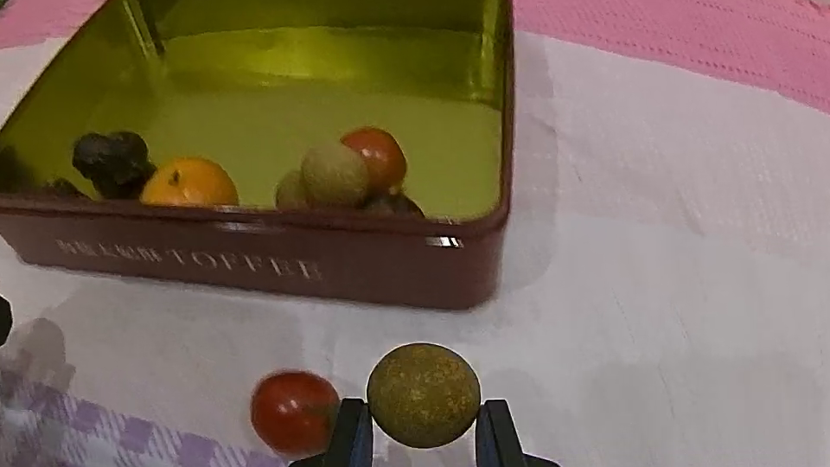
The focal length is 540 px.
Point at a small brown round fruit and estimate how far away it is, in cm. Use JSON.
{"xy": [331, 170], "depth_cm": 17.6}
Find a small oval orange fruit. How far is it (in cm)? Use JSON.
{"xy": [192, 182], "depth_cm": 18.6}
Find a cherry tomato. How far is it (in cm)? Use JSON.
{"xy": [293, 409], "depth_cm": 15.2}
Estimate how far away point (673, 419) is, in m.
0.17
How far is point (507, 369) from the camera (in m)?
0.18
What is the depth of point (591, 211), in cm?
21.5
